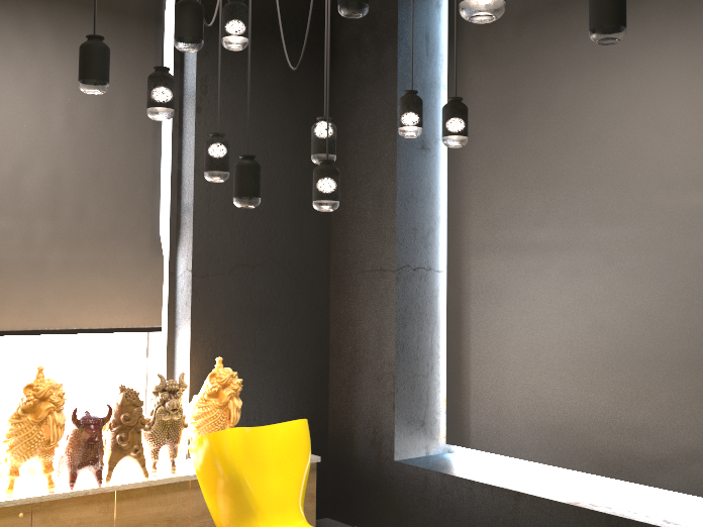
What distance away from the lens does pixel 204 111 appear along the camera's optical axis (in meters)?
5.66

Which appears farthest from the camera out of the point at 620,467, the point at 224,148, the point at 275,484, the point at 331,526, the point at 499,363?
the point at 331,526

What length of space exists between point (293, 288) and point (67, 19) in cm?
225

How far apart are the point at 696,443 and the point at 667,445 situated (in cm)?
17

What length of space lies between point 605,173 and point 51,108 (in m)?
3.26

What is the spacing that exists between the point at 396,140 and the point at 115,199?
5.99ft

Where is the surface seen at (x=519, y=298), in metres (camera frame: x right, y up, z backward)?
(1.03, -0.21, -5.53)

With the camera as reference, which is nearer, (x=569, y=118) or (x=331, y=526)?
(x=569, y=118)

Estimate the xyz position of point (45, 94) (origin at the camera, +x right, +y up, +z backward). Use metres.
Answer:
(-1.81, 1.00, -5.22)

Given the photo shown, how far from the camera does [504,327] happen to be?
5.62 m

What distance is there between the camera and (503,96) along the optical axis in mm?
5661

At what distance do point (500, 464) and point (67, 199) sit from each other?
123 inches

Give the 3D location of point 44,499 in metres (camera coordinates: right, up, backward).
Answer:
(-1.56, -1.20, -4.56)

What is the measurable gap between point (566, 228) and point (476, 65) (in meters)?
1.31

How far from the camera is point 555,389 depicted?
532cm

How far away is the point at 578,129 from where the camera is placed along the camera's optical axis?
5.22 m

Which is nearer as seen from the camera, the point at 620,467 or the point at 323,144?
the point at 323,144

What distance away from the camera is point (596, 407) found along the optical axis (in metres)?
5.10

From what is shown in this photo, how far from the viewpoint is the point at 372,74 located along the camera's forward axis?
600 cm

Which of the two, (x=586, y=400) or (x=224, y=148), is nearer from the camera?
(x=224, y=148)

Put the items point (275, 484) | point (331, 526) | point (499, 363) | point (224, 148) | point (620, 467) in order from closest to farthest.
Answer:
point (224, 148)
point (275, 484)
point (620, 467)
point (499, 363)
point (331, 526)

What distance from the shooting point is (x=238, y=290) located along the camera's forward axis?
5814 millimetres

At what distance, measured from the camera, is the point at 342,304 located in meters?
6.18
